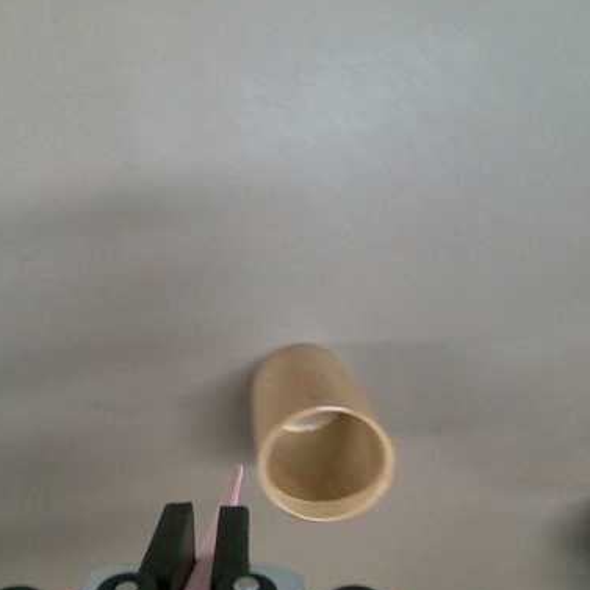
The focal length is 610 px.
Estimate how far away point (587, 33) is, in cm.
41.9
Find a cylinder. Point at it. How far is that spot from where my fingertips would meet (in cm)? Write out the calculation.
Where the fingertips would meet: pixel (205, 534), depth ≈ 16.4 cm
Cylinder: pixel (323, 448), depth ≈ 44.9 cm
Ahead = object depth - fingertip depth = 44.9 - 16.4 = 28.5 cm
Right of the fingertips ≈ 6.9 cm
Down from the fingertips ≈ 4.0 cm
Total distance = sqrt(ahead^2 + right^2 + down^2) = sqrt(28.5^2 + 6.9^2 + 4.0^2) = 29.6 cm
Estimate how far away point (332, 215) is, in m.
0.450
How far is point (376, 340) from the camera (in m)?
0.478
